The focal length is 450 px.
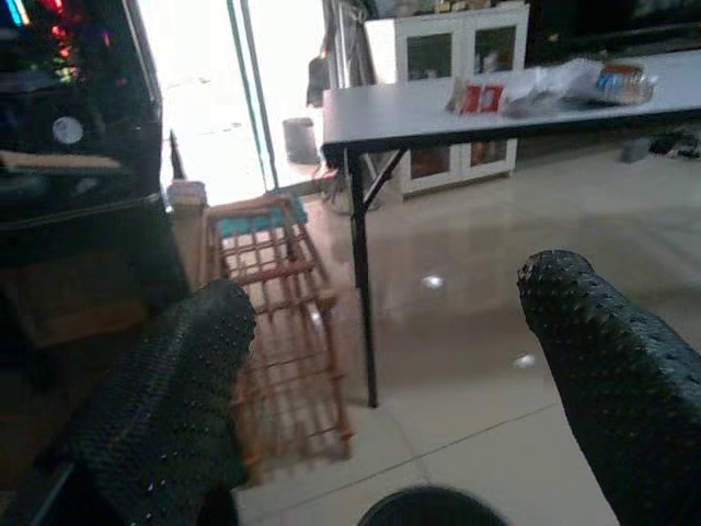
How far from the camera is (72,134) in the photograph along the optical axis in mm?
796

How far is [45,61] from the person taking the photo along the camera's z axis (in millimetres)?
982

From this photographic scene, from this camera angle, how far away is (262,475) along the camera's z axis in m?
0.902

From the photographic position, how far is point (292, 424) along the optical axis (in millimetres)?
1019

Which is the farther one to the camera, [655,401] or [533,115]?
[533,115]

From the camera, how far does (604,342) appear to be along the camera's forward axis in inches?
2.78

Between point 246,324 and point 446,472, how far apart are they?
36.44 inches

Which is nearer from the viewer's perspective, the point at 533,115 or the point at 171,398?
the point at 171,398

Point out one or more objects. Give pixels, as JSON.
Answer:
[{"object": "rack", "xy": [280, 341]}, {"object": "table", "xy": [438, 104]}]

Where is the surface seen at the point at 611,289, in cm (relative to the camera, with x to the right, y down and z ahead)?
(4.6, 0.4, 7.7)

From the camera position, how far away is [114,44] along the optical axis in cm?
95.6

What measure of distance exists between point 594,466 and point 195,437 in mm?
65

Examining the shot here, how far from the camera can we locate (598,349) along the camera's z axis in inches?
2.82

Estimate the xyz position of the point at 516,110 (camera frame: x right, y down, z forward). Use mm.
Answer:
(290, -278, 778)

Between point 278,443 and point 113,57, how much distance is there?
0.925 meters

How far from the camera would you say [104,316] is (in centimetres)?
77.9

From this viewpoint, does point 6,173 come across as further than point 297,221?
No

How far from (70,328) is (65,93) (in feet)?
1.383
